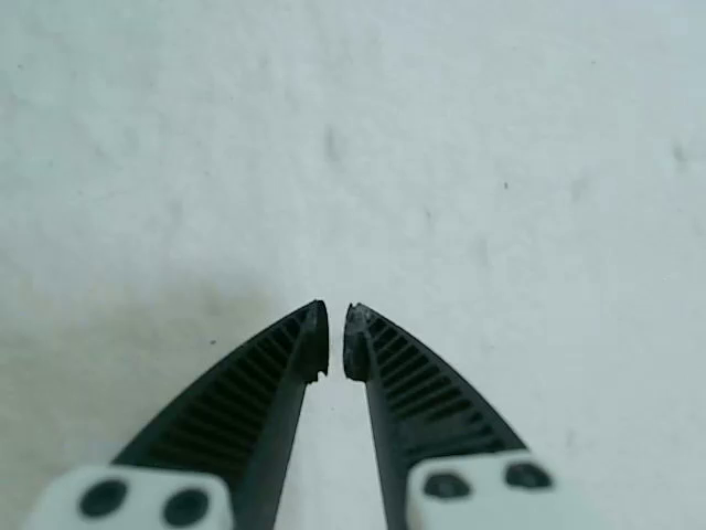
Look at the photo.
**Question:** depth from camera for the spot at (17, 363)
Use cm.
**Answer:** around 12.6 cm

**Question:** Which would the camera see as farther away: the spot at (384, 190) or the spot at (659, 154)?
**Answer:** the spot at (659, 154)

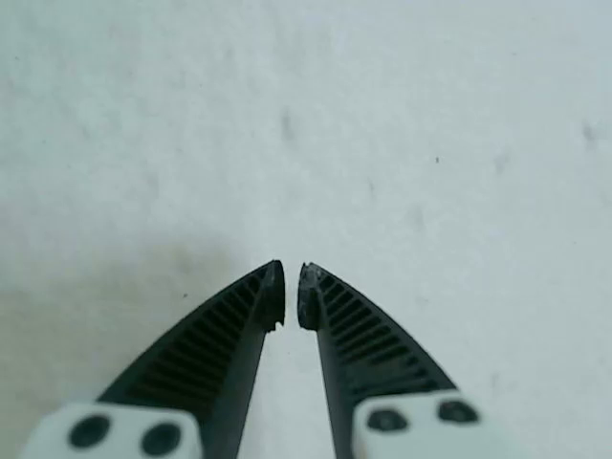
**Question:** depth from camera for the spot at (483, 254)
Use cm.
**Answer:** around 18.3 cm

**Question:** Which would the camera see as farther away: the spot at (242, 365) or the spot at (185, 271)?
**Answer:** the spot at (185, 271)

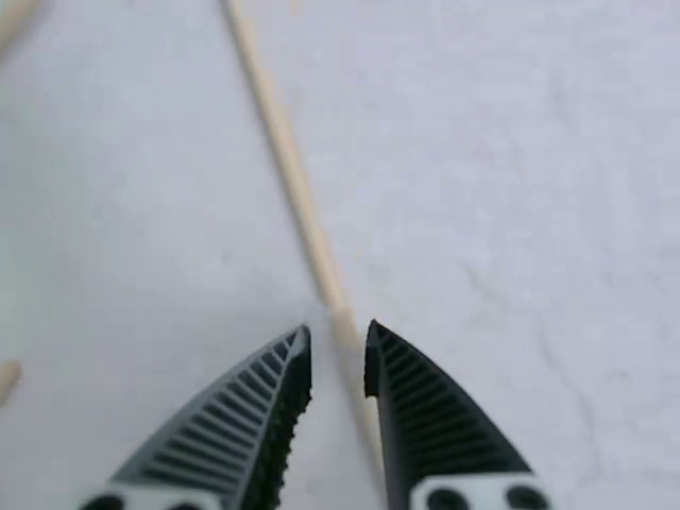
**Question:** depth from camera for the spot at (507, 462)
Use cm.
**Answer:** around 8.5 cm

